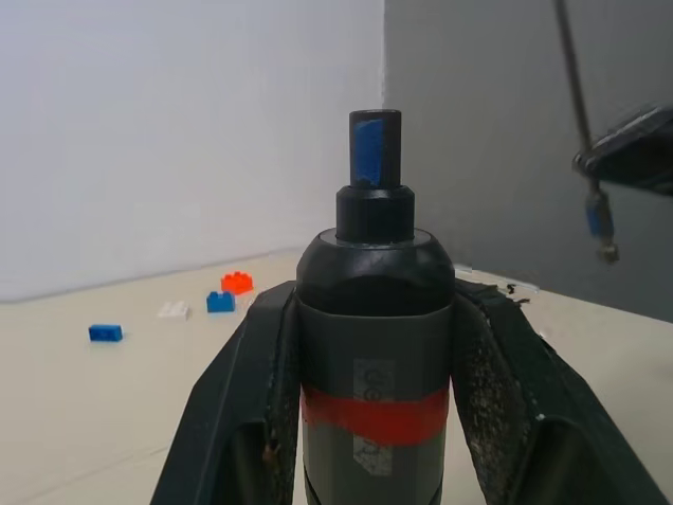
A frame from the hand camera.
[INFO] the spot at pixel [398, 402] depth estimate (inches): 3.2
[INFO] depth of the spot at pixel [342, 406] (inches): 3.3
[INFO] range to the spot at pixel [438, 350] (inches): 3.2
